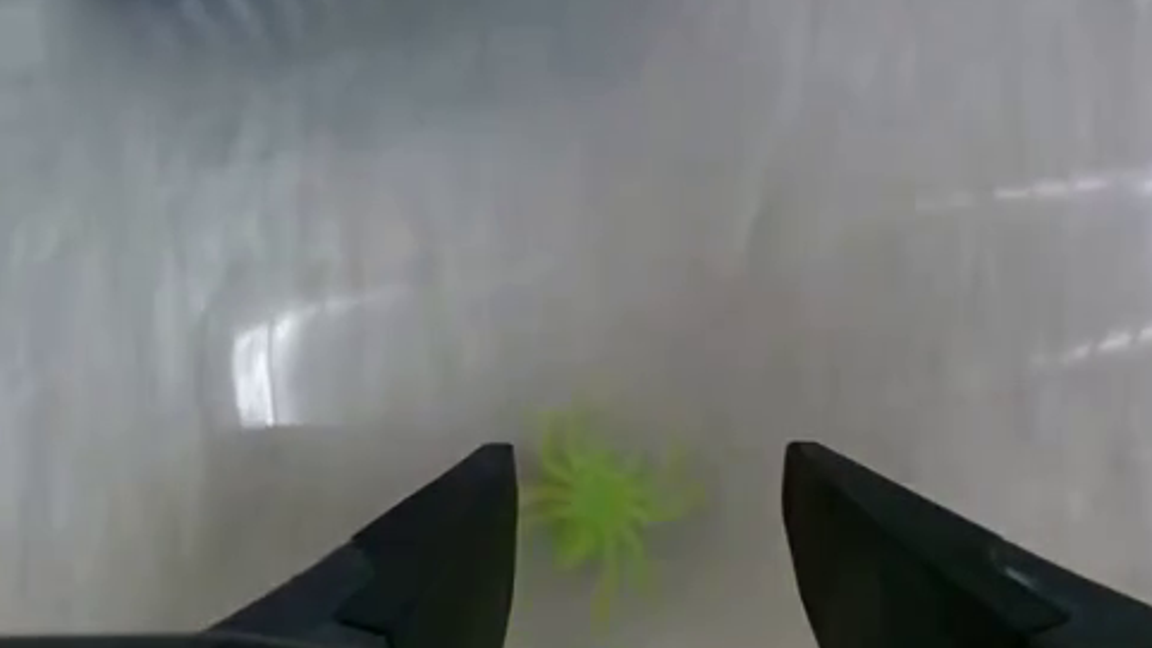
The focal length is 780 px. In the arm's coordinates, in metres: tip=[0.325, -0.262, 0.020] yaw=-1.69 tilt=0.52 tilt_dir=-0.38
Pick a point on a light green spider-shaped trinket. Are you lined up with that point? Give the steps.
Light green spider-shaped trinket: pixel (596, 510)
Going straight down, the gripper lands at: (639, 480)
Offset right in the picture ≈ -0.006 m
Offset up in the picture ≈ -0.005 m
Picture right, in the arm's axes = (cos(yaw), sin(yaw)) = (cos(-1.69), sin(-1.69)) = (-0.119, -0.993)
Picture up, in the arm's axes = (-sin(yaw), cos(yaw)) = (0.993, -0.119)
Move = offset right × picture right + offset up × picture up = -0.006 × (-0.119, -0.993) + (-0.005) × (0.993, -0.119) = (-0.004, 0.007) m
Target = tip + move = (0.325, -0.262) + (-0.004, 0.007) = (0.321, -0.255) m
Distance to move = √((-0.004)² + 0.007²) = 0.008 m
Lined up (within 0.02 m)? 0.008 < 0.02, so yes
